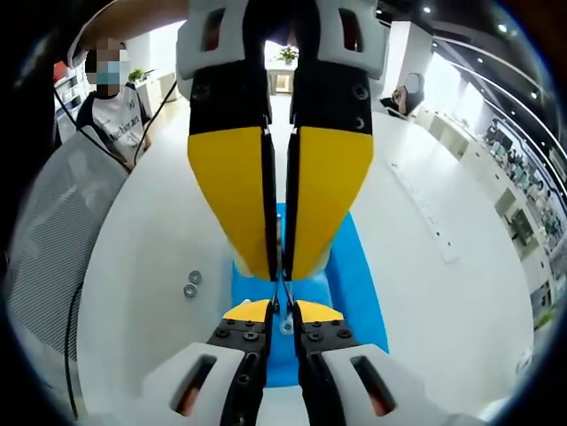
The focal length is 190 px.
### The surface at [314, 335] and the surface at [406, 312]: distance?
185 millimeters.

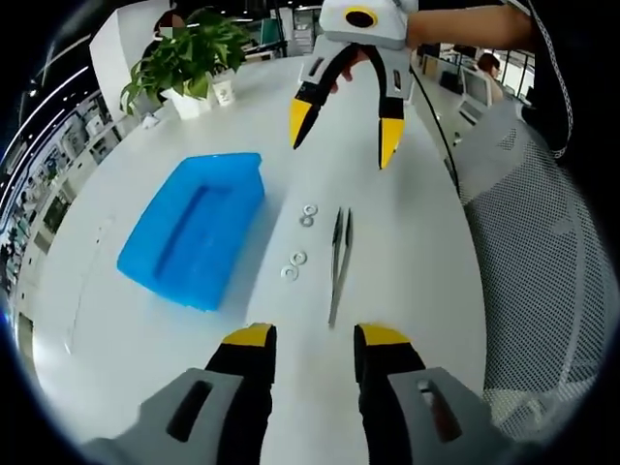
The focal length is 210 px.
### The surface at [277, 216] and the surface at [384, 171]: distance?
151 millimeters.

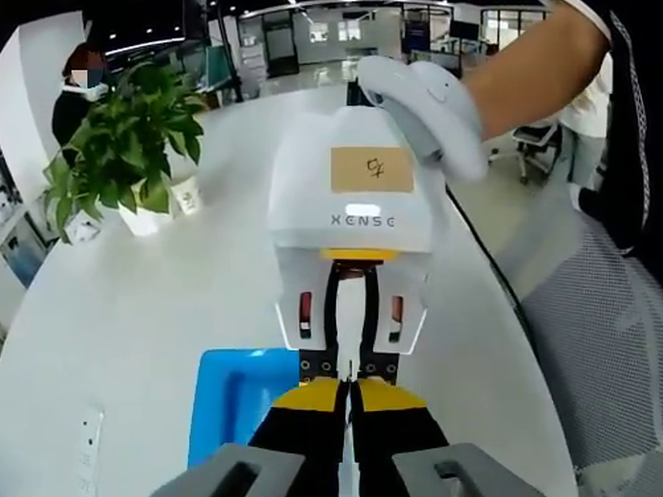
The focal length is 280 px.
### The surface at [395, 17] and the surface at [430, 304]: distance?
5637 millimeters.

